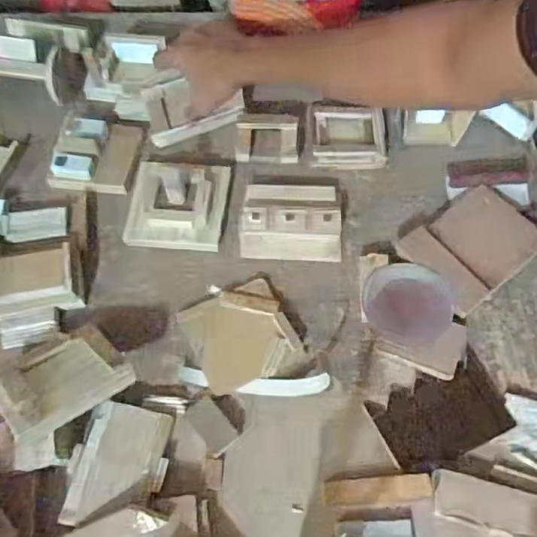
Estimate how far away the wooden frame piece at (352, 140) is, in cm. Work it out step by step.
Opposite edges: (310, 133), (386, 133)
Physical size ≈ 9.8 cm
Apparent size = 386 − 310 = 76 px
Focal length ≈ 540 px
Depth = focal length × physical size / apparent size = 540 × 9.8 / 76 = 69.6 cm
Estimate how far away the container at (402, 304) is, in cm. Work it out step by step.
Opposite edges: (361, 304), (453, 304)
Physical size ≈ 10.2 cm
Apparent size = 453 − 361 = 92 px
Depth = focal length × physical size / apparent size = 540 × 10.2 / 92 = 59.9 cm
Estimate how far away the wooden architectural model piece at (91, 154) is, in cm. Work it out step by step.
Opposite edges: (52, 149), (138, 162)
Physical size ≈ 11.2 cm
Apparent size = √((138 − 52)² + (162 − 149)²) = 87 px
Depth = focal length × physical size / apparent size = 540 × 11.2 / 87 = 69.5 cm
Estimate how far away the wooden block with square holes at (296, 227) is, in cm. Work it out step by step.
Opposite edges: (238, 223), (342, 223)
Physical size ≈ 12.4 cm
Apparent size = 342 − 238 = 104 px
Depth = focal length × physical size / apparent size = 540 × 12.4 / 104 = 64.4 cm
